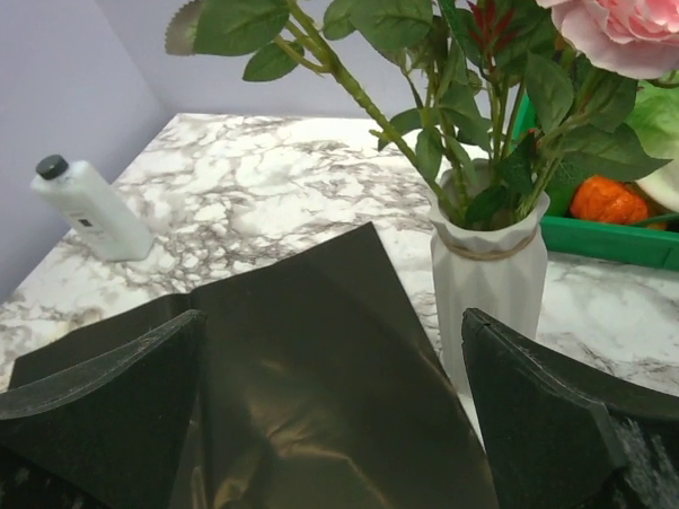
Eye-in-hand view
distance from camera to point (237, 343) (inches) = 21
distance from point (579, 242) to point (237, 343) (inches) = 16
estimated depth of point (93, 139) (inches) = 33
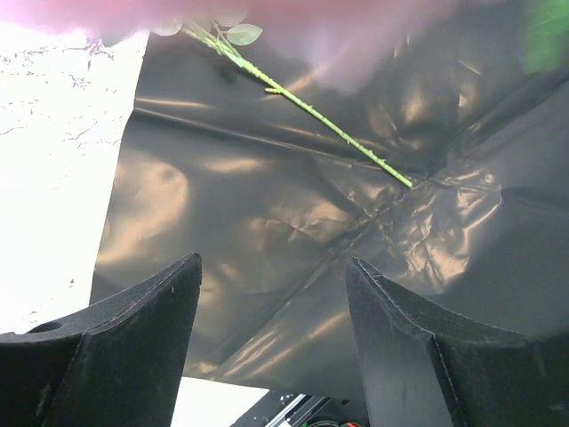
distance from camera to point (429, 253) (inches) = 15
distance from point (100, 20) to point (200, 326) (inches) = 13
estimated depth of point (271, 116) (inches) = 14
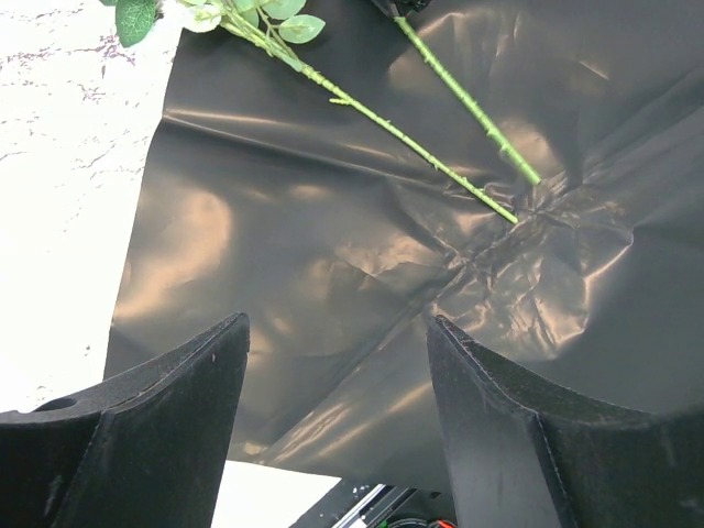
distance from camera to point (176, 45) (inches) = 13
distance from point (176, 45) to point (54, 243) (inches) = 7
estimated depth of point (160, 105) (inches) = 13
